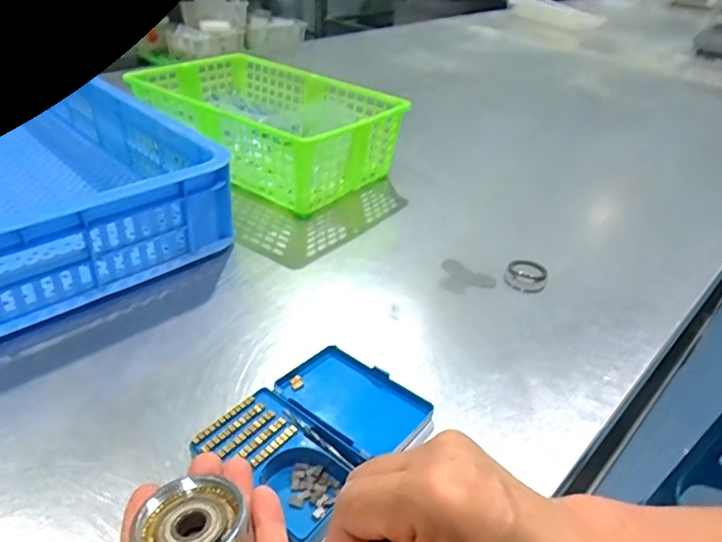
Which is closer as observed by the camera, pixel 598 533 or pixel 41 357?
pixel 598 533

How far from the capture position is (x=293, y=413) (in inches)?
14.99

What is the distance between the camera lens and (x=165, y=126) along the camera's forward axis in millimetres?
609

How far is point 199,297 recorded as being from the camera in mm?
520

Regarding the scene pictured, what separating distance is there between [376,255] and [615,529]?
417 mm

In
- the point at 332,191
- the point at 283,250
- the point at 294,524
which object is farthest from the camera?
the point at 332,191

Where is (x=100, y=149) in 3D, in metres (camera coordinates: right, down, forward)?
(-0.368, -0.171, 0.767)

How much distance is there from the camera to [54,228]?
0.450 m

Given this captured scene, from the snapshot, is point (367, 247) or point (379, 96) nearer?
point (367, 247)

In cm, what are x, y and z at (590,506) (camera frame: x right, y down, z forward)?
(9.7, 10.0, 22.9)

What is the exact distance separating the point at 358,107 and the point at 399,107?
0.063 meters

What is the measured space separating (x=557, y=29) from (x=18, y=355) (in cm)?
179.2

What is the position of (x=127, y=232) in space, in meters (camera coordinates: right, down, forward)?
(-0.217, -0.036, 0.504)

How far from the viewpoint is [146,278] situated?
1.727 feet

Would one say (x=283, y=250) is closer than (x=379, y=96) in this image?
Yes

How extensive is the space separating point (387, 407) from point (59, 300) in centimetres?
30.4

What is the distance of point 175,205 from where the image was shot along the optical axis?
52.4 centimetres

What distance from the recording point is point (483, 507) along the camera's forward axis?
0.190 m

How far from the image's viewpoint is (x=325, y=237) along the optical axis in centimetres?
62.3

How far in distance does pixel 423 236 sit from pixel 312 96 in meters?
0.312

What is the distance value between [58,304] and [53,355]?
5.5 centimetres

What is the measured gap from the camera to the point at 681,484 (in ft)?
3.573

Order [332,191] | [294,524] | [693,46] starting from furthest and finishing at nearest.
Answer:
[693,46]
[332,191]
[294,524]
